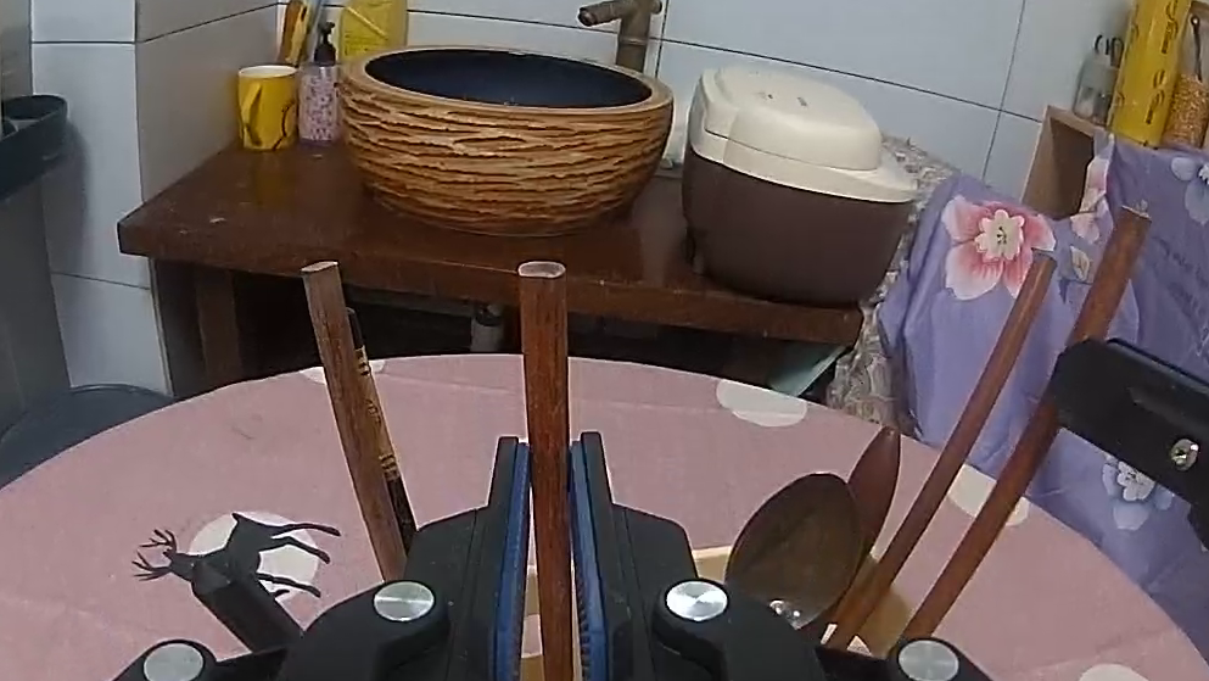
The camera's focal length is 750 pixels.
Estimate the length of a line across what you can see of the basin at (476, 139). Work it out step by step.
Real span ≈ 33.4 cm
Opposite edges: (345, 127), (659, 155)
Apparent span = √((659 - 345)² + (155 - 127)²) = 315 px
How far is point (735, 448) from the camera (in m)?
0.49
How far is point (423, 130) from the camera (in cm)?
70.1
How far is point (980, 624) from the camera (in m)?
0.34
